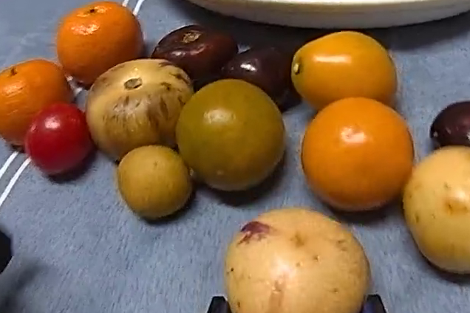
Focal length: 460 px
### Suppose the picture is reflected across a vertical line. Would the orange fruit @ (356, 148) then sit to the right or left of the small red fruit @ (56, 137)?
Left

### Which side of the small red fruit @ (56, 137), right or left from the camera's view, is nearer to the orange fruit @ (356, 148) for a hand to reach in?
Right

